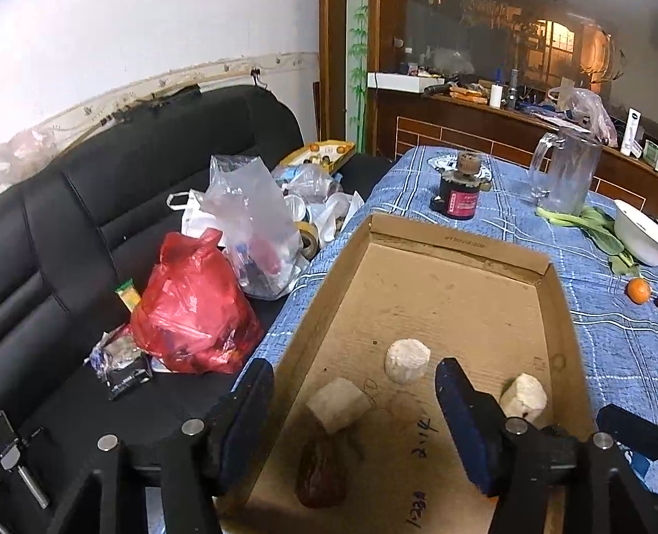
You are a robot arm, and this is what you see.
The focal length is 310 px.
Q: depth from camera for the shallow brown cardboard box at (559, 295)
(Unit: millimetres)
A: 233
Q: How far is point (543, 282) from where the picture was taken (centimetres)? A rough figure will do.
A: 27
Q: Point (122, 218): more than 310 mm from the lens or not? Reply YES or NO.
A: YES
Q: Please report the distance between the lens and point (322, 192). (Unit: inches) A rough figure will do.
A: 37
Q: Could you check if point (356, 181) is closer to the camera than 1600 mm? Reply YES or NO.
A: YES
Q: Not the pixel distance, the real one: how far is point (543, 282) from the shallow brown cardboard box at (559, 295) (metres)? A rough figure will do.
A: 0.04
